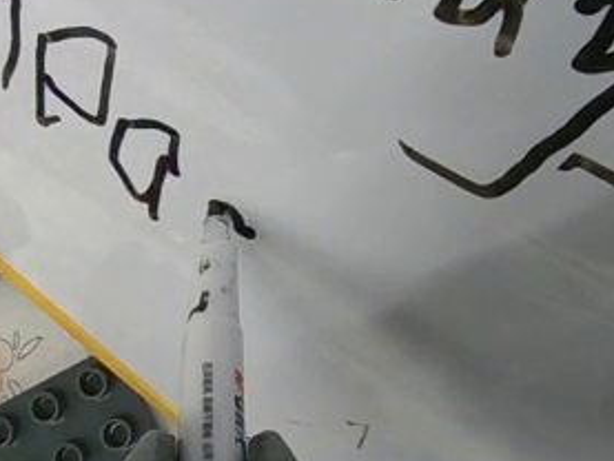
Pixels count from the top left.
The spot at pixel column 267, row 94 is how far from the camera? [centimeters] approximately 16.2 cm
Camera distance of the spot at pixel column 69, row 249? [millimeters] approximately 230 mm
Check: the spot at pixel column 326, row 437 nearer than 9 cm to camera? no
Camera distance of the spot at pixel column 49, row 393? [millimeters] approximately 265 mm
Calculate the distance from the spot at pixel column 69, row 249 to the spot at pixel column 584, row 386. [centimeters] approximately 12.8 cm
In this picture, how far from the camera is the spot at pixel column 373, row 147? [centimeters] approximately 15.4 cm
